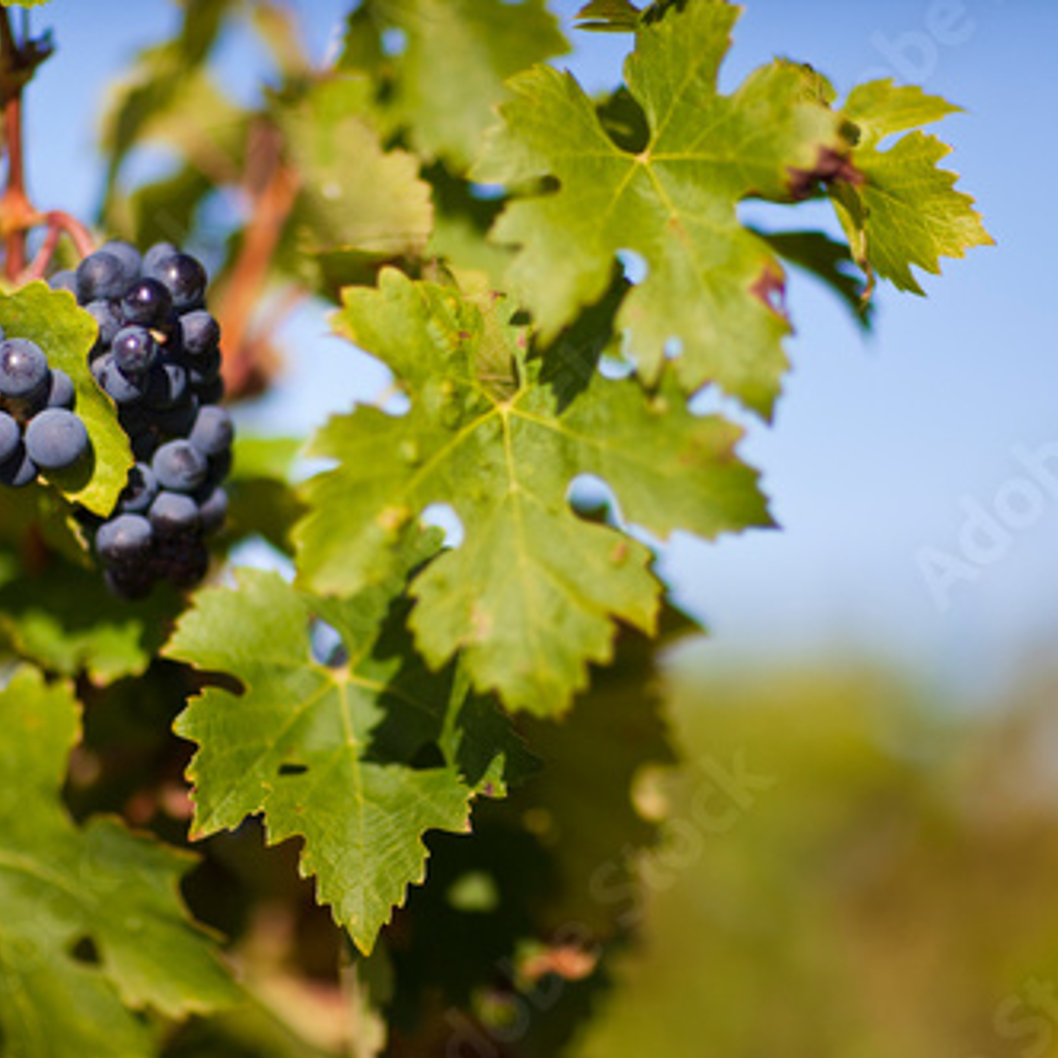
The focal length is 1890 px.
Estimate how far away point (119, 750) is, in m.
0.585
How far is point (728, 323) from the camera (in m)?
0.433
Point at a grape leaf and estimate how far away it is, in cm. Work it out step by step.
Location: (511, 489)
Opposite edges: (342, 329), (658, 584)
Span in pixels = √((658 − 342)² + (584 − 329)²) = 406 px
Physical span ≈ 9.6 cm
Distance from the camera = focal length × physical span / span in pixels = 1890 × 9.6 / 406 = 44.7 cm
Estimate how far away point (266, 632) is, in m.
0.509
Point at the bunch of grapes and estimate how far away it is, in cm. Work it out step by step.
Location: (157, 412)
Opposite edges: (148, 253), (176, 584)
Span in pixels = √((176 − 148)² + (584 − 253)²) = 332 px
Physical span ≈ 8.5 cm
Distance from the camera = focal length × physical span / span in pixels = 1890 × 8.5 / 332 = 48.4 cm
